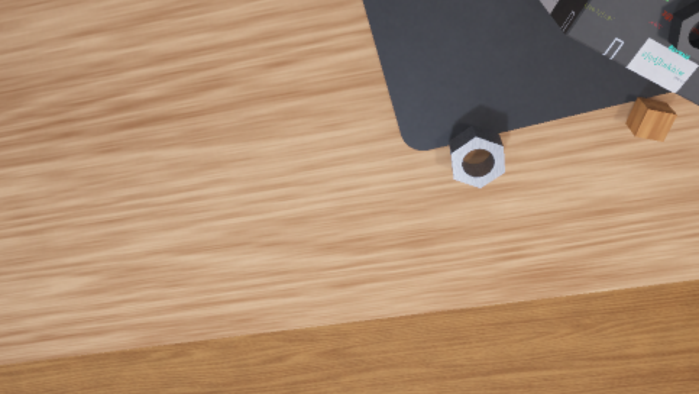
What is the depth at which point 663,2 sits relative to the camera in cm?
24.3

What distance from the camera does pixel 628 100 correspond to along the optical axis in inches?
14.56

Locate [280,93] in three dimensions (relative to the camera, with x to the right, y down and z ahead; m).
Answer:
(-0.043, -0.064, 0.382)

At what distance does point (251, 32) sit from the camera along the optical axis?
1.189 feet

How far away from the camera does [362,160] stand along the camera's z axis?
1.327 ft

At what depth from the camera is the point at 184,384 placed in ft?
5.156

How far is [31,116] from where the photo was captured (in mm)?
400

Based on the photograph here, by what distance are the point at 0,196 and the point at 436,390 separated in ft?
4.243

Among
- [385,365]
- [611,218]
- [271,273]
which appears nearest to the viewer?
[611,218]

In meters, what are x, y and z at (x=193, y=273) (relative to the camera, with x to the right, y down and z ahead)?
(-0.119, 0.058, 0.465)

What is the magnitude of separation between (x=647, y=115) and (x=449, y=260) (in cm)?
16.5

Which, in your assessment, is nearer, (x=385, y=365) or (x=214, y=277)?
(x=214, y=277)

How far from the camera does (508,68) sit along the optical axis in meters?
0.363

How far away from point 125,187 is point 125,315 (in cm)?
12.4

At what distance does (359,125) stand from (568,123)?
131mm

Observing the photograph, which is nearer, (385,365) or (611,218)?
(611,218)

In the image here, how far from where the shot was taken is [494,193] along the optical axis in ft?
1.355

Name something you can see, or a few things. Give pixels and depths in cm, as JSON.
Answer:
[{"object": "box", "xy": [640, 23], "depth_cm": 24.8}, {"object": "block", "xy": [650, 119], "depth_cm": 35.6}]
